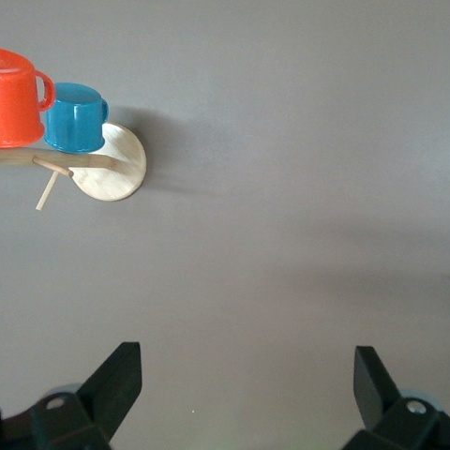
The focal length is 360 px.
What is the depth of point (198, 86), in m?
0.600
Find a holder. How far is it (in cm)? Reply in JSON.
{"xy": [109, 173], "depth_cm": 61.2}
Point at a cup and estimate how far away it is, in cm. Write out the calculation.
Pixel: (4, 103)
Opposite edges: (11, 52), (11, 147)
Apparent size = 147 - 52 = 95 px
True size ≈ 9.0 cm
Depth = focal length × true size / apparent size = 360 × 9.0 / 95 = 34.1 cm
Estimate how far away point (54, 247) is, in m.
0.649
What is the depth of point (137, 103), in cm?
60.6
